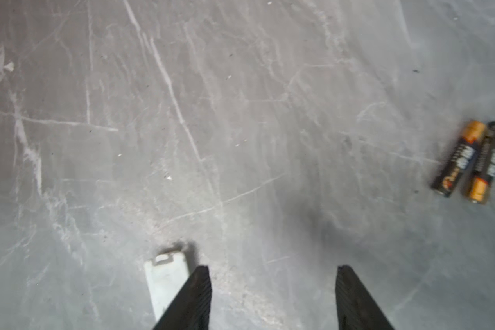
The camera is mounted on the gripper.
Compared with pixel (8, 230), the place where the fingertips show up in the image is lower.
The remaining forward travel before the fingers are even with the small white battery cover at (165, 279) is 0.037 m.
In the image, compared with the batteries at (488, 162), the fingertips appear lower.
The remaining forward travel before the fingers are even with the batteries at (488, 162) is 0.057 m.
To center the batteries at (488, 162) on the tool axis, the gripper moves 0.116 m to the right and 0.008 m up.
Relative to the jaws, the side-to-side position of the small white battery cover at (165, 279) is 0.063 m to the left.
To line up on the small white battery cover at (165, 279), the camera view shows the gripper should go down.
